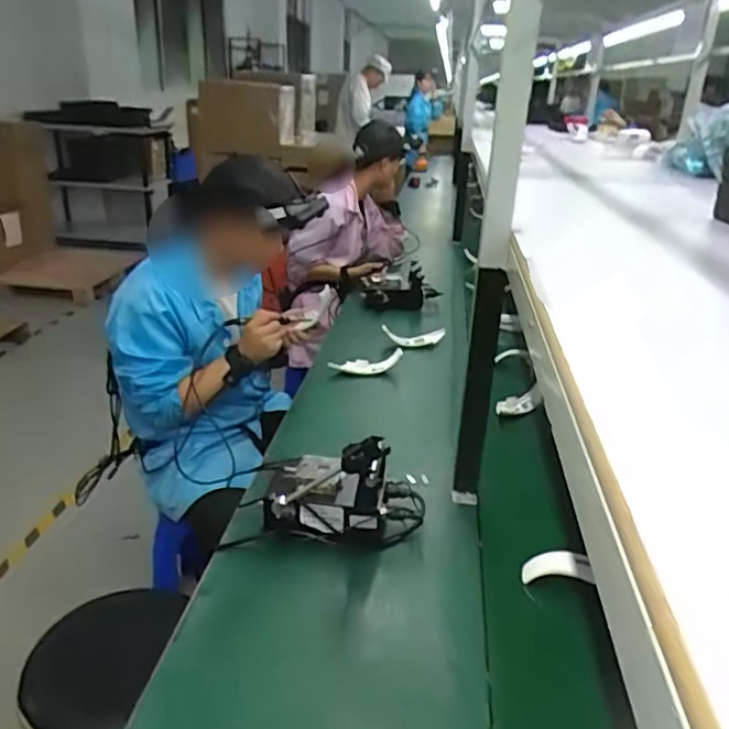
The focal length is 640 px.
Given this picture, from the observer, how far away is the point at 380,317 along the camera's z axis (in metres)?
2.049

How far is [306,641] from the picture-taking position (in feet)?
2.574

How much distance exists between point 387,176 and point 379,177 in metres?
0.030

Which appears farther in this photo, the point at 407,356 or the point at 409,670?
the point at 407,356

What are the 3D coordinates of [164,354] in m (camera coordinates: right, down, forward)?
(-0.427, -0.022, 1.361)

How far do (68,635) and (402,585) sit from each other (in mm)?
560

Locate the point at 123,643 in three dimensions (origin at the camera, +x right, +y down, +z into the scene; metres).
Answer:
(-0.384, 0.446, 1.018)

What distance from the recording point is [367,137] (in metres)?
2.468

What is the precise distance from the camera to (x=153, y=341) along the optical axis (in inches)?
53.40

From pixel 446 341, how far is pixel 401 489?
79.9cm

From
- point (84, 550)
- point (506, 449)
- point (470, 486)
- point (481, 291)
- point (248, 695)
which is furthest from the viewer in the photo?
point (84, 550)

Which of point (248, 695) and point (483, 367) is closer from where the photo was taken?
point (248, 695)

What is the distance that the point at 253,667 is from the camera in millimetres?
748

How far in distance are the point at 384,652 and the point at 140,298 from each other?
2.969 ft

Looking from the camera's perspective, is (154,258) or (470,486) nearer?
(470,486)

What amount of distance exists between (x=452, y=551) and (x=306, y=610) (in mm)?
266

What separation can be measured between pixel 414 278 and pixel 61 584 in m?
1.502

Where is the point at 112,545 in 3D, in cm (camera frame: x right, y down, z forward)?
(-83.7, 60.2, 211.9)

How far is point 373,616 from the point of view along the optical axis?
830 millimetres

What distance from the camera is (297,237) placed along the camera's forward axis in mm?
2275

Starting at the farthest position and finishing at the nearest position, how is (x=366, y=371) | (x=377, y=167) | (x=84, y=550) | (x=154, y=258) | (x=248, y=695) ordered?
(x=377, y=167) → (x=84, y=550) → (x=154, y=258) → (x=366, y=371) → (x=248, y=695)

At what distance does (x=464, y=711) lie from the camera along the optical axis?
701mm

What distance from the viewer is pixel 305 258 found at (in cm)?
236.7
